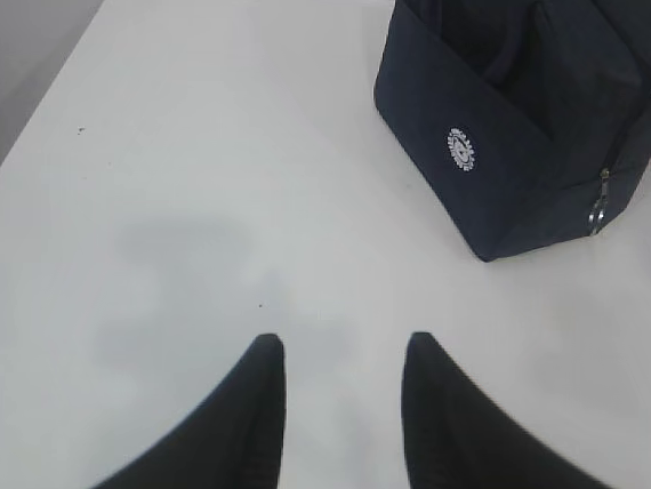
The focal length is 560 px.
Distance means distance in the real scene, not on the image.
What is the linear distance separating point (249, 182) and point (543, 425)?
24.1cm

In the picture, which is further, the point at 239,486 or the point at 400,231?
the point at 400,231

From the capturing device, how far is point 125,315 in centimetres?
32.3

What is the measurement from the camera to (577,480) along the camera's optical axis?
2.77 inches

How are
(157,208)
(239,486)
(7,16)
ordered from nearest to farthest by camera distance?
(239,486) → (157,208) → (7,16)

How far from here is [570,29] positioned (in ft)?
0.923

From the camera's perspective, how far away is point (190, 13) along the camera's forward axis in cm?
54.5

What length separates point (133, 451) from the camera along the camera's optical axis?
0.276 metres

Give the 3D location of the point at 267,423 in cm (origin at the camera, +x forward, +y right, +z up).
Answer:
(9.8, -1.0, -3.1)

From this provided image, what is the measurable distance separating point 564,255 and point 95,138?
34.5cm

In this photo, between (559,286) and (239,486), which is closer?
(239,486)

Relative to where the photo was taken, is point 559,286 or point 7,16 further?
point 7,16

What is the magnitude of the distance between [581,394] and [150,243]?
269 millimetres

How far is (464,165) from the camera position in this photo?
0.364 m

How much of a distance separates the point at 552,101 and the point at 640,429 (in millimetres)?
179

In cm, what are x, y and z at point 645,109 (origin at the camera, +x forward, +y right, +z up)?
(27.9, 16.0, 6.8)

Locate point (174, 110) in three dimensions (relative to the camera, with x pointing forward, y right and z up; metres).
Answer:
(0.447, -0.120, 0.107)

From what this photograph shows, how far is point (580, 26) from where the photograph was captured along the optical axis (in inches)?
11.00

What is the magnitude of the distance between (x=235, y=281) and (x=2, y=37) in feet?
1.454

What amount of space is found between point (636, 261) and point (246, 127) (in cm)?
29.7

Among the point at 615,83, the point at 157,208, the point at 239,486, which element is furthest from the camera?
the point at 157,208

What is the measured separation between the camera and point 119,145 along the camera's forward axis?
0.415 m

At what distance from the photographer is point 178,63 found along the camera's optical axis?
48.9 centimetres
